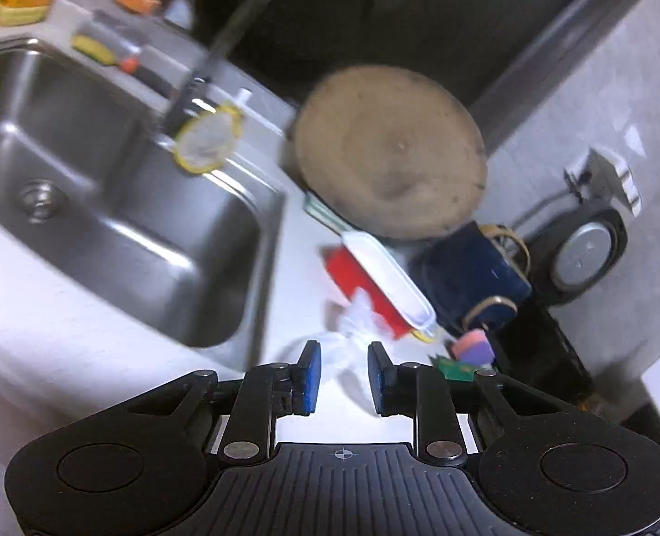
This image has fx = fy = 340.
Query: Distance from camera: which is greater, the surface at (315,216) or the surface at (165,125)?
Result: The surface at (315,216)
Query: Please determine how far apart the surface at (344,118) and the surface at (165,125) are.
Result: Approximately 31.5 cm
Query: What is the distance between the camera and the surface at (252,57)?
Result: Approximately 54.9 cm
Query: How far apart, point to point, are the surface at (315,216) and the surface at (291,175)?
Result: Approximately 12.4 cm
